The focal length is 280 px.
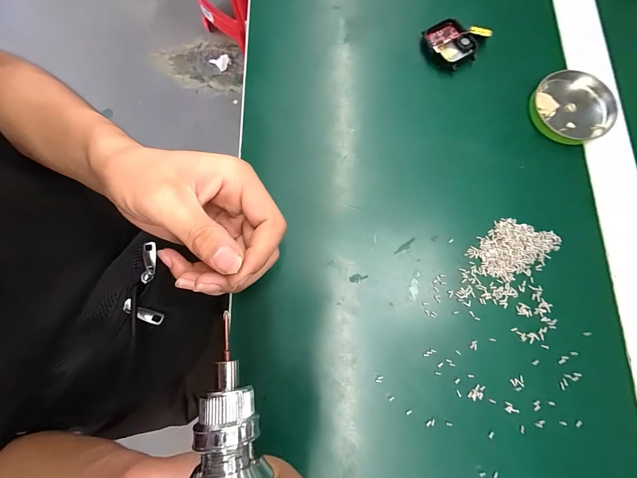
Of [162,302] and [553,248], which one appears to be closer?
[553,248]

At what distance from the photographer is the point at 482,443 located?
7.71 inches

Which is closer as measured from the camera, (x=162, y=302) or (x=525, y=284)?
(x=525, y=284)

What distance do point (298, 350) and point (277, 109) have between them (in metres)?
0.215

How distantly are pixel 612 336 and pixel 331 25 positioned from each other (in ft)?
1.155

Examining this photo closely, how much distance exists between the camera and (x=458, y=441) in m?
0.196

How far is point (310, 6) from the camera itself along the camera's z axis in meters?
0.271

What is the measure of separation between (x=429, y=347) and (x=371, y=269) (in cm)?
7.2

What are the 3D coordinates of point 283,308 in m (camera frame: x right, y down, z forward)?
(-0.028, 0.054, 0.219)

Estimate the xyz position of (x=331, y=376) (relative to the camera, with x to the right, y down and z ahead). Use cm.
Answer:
(1.0, 10.2, 20.7)

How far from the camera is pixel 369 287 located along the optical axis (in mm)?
220

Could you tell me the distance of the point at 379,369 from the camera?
0.679 feet

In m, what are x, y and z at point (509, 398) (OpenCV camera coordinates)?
(0.138, 0.114, 0.201)

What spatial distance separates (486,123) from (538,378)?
0.208 m

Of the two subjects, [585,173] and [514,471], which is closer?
[514,471]

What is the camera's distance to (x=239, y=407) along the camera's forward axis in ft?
0.356

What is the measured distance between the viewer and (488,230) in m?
0.225

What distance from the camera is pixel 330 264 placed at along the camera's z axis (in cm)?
22.3

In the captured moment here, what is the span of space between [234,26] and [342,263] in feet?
3.490

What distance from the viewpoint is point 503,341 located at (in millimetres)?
209

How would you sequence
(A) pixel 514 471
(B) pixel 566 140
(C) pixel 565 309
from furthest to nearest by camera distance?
(B) pixel 566 140, (C) pixel 565 309, (A) pixel 514 471

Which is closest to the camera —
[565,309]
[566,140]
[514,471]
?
[514,471]

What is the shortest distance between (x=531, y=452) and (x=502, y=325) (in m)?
0.084
